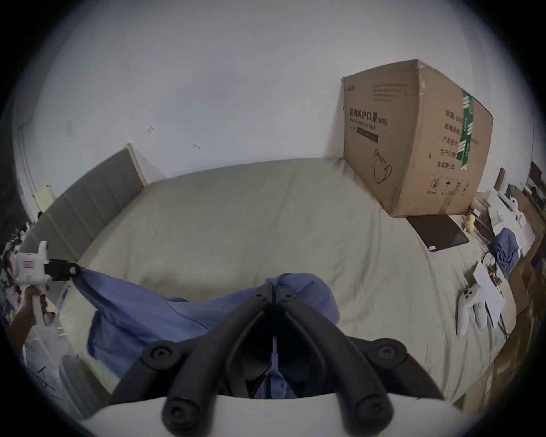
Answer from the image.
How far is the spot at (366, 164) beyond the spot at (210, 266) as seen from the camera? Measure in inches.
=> 8.7 inches behind.
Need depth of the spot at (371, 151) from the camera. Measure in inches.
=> 21.4 inches, roughly.
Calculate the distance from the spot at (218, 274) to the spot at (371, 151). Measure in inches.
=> approx 27.3 inches
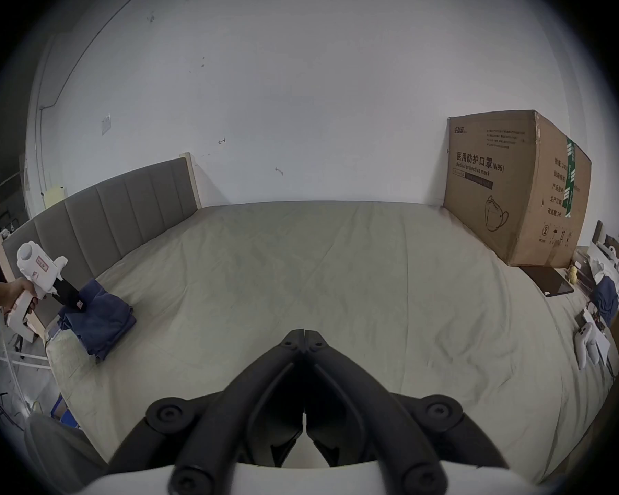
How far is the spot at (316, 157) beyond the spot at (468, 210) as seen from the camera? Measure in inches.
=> 10.9 inches behind.
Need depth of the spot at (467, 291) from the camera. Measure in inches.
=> 13.6 inches, roughly.
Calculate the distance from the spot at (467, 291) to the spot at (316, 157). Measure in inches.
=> approx 34.8 inches
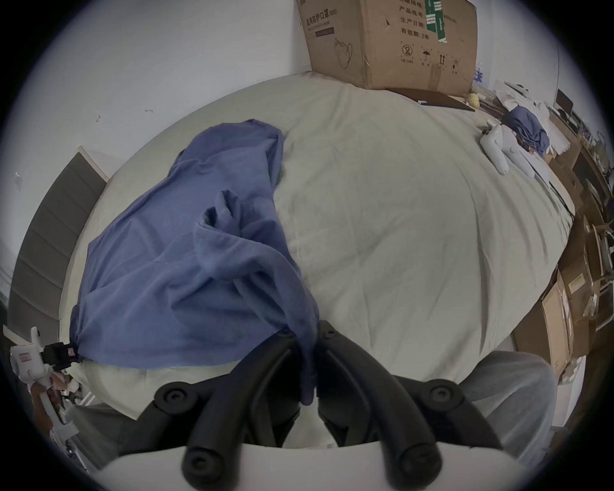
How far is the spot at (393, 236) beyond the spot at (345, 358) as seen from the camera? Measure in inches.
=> 3.5 inches behind.
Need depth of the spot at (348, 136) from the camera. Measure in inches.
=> 9.3 inches, roughly.
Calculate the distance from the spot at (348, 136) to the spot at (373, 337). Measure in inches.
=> approx 10.2 inches
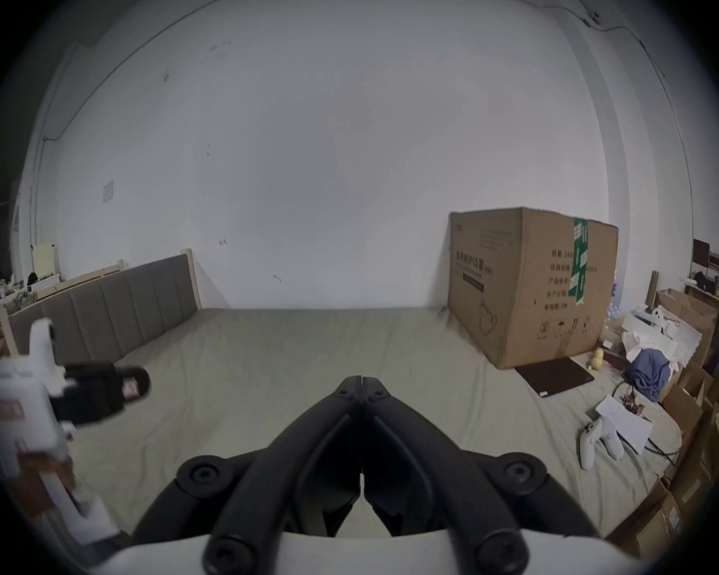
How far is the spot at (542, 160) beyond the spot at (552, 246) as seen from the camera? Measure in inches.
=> 17.1 inches behind.
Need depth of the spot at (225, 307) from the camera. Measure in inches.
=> 49.4 inches, roughly.
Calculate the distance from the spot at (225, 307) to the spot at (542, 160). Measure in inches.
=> approx 84.6 inches
